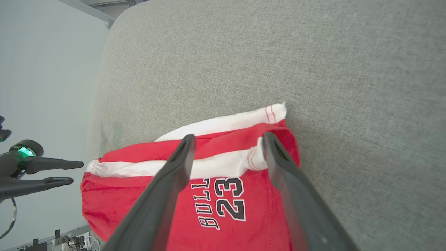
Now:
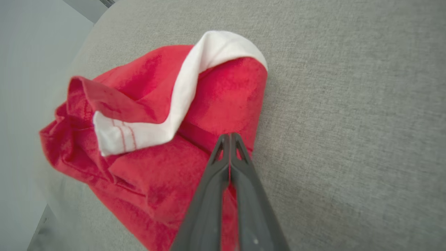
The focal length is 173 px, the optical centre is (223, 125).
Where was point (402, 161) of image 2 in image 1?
out of view
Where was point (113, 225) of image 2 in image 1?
out of view
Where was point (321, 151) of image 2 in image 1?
out of view
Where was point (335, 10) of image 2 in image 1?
[327, 143]
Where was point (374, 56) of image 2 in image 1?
[353, 224]
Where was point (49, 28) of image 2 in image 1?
[61, 42]
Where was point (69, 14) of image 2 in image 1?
[76, 22]
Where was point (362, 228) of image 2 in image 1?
out of view
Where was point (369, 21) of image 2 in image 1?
[361, 175]
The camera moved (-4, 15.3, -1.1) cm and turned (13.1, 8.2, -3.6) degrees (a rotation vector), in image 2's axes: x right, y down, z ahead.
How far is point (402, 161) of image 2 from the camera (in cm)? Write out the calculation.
In image 1: out of view, so can't triangulate
Depth ≈ 9.8 cm
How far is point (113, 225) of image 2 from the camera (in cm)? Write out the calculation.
In image 1: out of view, so can't triangulate
Depth ≈ 18.6 cm
